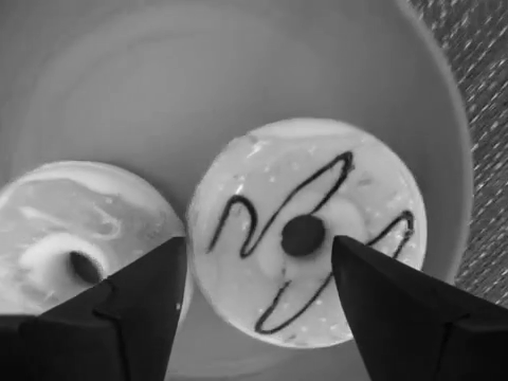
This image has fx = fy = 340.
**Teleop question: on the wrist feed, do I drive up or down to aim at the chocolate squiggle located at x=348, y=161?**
up

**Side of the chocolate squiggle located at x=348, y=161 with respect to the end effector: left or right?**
right

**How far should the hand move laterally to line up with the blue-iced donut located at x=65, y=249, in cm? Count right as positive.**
-6.8

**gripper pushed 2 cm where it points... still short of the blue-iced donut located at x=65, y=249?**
No.

